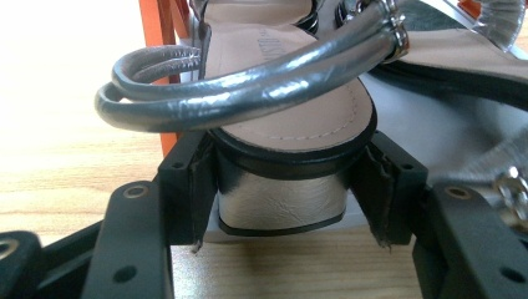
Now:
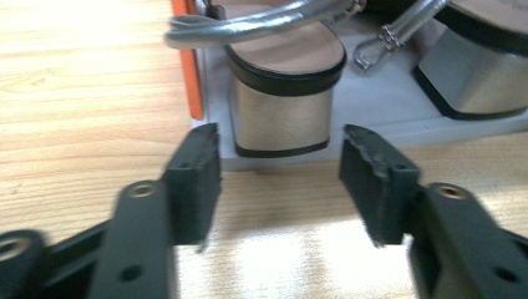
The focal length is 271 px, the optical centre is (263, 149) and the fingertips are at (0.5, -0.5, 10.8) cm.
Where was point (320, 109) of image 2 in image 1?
[331, 186]
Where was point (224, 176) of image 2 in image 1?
[207, 248]
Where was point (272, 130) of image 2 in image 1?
[266, 210]
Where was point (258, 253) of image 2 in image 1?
out of view
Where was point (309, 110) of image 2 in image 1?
[316, 190]
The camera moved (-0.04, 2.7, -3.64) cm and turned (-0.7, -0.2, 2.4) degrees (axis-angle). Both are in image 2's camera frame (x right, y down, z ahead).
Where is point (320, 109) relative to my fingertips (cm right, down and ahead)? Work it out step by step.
In image 1: (331, 186)
Lens distortion: small
Corrected for the turn = (331, 186) rotated by (0.7, 0.2, -2.4) degrees = (333, 180)
Parallax in y = 180 - 109 = 71 px
Pixels from centre = 180 - 149 = 31 px
Depth = (focal length * move down - pixels from centre * move ahead) / parallax = (271 * 2.7 - 31 * (-3.64)) / 71 = (731.7 - (-112.84)) / 71 = 844.54 / 71 = 11.9 cm
Right of the camera = (x - centre x) * depth / focal length = (320 - 263) * 11.9 / 271 = 2.5 cm
Down from the camera = (y - centre y) * depth / focal length = (109 - 149) * 11.9 / 271 = -1.8 cm
Offset = (right, down, depth) - fingertips = (2.5, -1.8, 11.9) - (0.5, -0.5, 10.8) = (2.0, -1.3, 1.1) cm
If I closed now, would that point be between the fingertips? maybe
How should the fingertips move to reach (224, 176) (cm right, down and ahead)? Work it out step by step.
In image 1: (207, 248)
Lens distortion: small
Corrected for the turn = (207, 248) rotated by (0.7, 0.2, -2.4) degrees = (212, 246)
Parallax in y = 246 - 176 = 70 px
Pixels from centre = 246 - 149 = 97 px
Depth = (focal length * move down - pixels from centre * move ahead) / parallax = (271 * 2.7 - 97 * (-3.64)) / 70 = (731.7 - (-353.08)) / 70 = 1084.78 / 70 = 15.5 cm
Right of the camera = (x - centre x) * depth / focal length = (224 - 263) * 15.5 / 271 = -2.2 cm
Down from the camera = (y - centre y) * depth / focal length = (176 - 149) * 15.5 / 271 = 1.5 cm
Offset = (right, down, depth) - fingertips = (-2.2, 1.5, 15.5) - (0.5, -0.5, 10.8) = (-2.7, 2.0, 4.7) cm
If I closed now, would that point be between the fingertips? no
